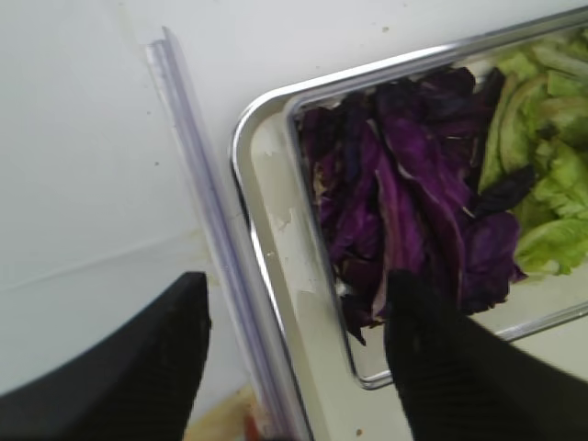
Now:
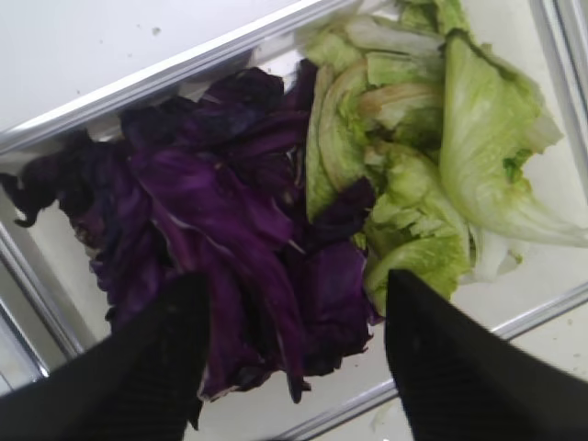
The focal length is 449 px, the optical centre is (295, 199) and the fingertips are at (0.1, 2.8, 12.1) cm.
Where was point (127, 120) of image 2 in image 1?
[380, 91]
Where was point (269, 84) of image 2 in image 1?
[470, 81]
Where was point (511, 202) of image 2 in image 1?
out of view
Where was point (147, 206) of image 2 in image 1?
[378, 158]
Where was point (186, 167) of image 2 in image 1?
[412, 134]
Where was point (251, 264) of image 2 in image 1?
[446, 215]
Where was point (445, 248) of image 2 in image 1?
[583, 227]
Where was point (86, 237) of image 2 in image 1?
[322, 176]
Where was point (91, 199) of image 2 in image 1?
[331, 148]
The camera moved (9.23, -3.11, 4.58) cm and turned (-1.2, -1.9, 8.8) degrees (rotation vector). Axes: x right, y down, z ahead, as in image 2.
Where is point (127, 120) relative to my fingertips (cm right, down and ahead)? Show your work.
Same point in image 1: (380, 91)
Lens distortion: small
Without the rotation = (380, 91) rotated by (1.2, 1.9, -8.8) degrees = (377, 67)
Disparity in x = 377 - 127 = 250 px
Pixels from centre = 377 - 295 = 82 px
Depth = (focal length * move right - pixels from centre * move ahead) / disparity = (449 * 9.23 - 82 * 4.58) / 250 = (4144.27 - 375.56) / 250 = 3768.71 / 250 = 15.1 cm
Right of the camera = (x - centre x) * depth / focal length = (127 - 295) * 15.1 / 449 = -5.6 cm
Down from the camera = (y - centre y) * depth / focal length = (120 - 199) * 15.1 / 449 = -2.7 cm
Offset = (right, down, depth) - fingertips = (-5.6, -2.7, 15.1) - (0.1, 2.8, 12.1) = (-5.7, -5.5, 3.0) cm
Between the fingers? no
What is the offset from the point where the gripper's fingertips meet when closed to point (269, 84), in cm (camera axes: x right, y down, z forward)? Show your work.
Same point in image 1: (470, 81)
Lens distortion: small
Without the rotation = (470, 81) rotated by (1.2, 1.9, -8.8) degrees = (467, 42)
Disparity in x = 467 - 269 = 198 px
Pixels from centre = 467 - 295 = 172 px
Depth = (focal length * move right - pixels from centre * move ahead) / disparity = (449 * 9.23 - 172 * 4.58) / 198 = (4144.27 - 787.76) / 198 = 3356.51 / 198 = 17.0 cm
Right of the camera = (x - centre x) * depth / focal length = (269 - 295) * 17.0 / 449 = -1.0 cm
Down from the camera = (y - centre y) * depth / focal length = (84 - 199) * 17.0 / 449 = -4.4 cm
Offset = (right, down, depth) - fingertips = (-1.0, -4.4, 17.0) - (0.1, 2.8, 12.1) = (-1.1, -7.2, 4.9) cm
Between the fingers? no
